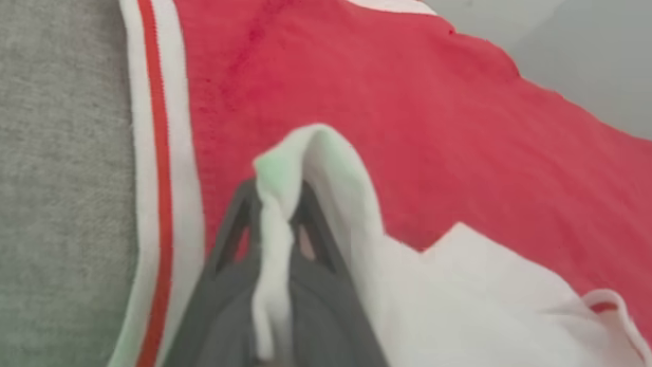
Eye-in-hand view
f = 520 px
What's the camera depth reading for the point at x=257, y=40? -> Seen from the camera, the point at x=257, y=40 lies at a depth of 166 millimetres.
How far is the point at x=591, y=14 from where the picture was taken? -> Measured from the camera, the point at x=591, y=14 is 597 millimetres away.
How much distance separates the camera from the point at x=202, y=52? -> From the viewpoint of this photo, the point at x=202, y=52 is 143 millimetres away.
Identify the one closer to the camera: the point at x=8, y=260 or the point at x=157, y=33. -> In the depth comparison of the point at x=8, y=260 and the point at x=157, y=33, the closer one is the point at x=8, y=260.
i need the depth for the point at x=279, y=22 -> Along the camera's viewing axis, the point at x=279, y=22 is 178 millimetres out.
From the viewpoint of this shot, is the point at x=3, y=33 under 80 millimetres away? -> No.
